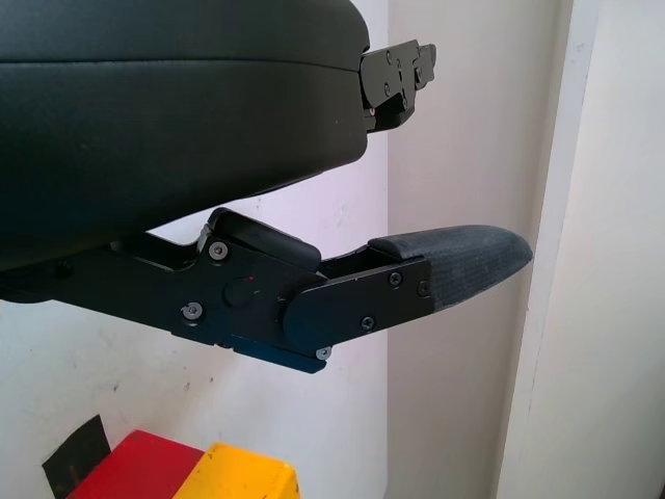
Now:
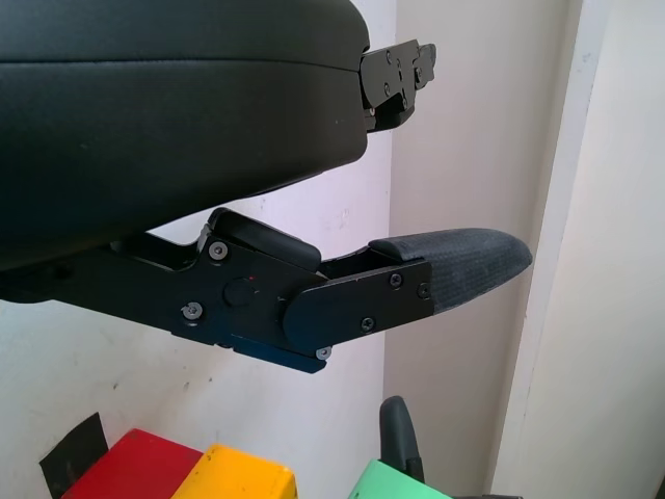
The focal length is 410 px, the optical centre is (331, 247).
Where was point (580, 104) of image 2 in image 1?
[575, 97]
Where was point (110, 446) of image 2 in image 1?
[112, 448]
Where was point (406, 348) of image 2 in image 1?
[409, 346]
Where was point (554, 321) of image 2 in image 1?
[556, 315]
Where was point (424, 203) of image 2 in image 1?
[422, 200]
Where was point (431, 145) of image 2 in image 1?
[428, 142]
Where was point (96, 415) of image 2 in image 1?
[97, 417]
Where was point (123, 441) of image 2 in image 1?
[125, 442]
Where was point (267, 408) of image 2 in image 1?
[270, 408]
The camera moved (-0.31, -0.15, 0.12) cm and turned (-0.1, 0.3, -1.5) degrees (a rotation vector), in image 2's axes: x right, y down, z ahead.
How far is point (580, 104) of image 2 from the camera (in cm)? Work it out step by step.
Same point in image 1: (575, 97)
Lens distortion: small
Without the rotation = (575, 97) rotated by (0.1, -0.3, 1.5) degrees = (576, 103)
Shift in x = 576 − 580 = -4 px, too small to triangulate
Depth by eye ≈ 42.2 cm
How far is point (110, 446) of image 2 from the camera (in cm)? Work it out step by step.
Same point in image 1: (112, 448)
Lens distortion: small
Without the rotation = (112, 448) rotated by (0.1, -0.3, 1.5) degrees = (104, 442)
Shift in x = 104 − 110 = -6 px, too small to triangulate
Depth by eye ≈ 18.1 cm
